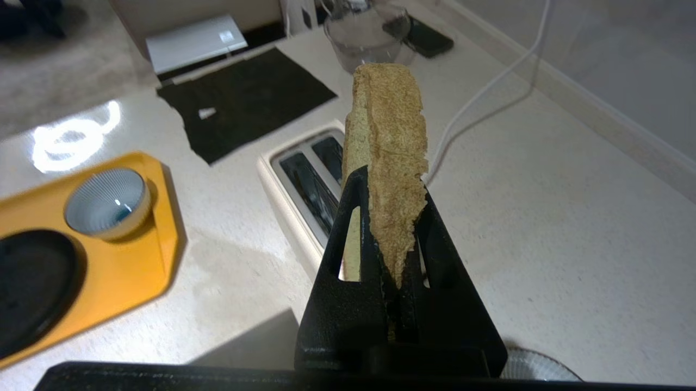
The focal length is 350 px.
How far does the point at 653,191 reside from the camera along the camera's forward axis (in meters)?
0.531

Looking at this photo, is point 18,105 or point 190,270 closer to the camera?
point 190,270

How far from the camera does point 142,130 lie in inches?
26.72

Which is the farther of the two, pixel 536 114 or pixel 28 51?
pixel 28 51

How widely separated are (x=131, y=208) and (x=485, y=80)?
0.685 m

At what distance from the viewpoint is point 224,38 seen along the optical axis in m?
1.858

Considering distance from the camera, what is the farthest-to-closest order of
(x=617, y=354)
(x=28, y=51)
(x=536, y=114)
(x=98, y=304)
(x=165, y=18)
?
(x=28, y=51), (x=165, y=18), (x=536, y=114), (x=98, y=304), (x=617, y=354)

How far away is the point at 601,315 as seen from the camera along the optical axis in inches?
17.20

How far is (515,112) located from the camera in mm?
643

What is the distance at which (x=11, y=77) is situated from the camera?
2.243m

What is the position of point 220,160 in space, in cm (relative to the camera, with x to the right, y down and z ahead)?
(-23.3, -6.4, 62.3)

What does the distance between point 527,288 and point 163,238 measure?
0.512 metres

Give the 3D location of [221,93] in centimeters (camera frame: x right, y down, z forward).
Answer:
(-26.9, -21.3, 72.3)

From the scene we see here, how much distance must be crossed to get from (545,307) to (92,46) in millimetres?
3053

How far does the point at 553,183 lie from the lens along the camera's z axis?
0.551 metres

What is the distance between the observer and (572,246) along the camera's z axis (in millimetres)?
489

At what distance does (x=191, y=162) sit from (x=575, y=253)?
62.9cm

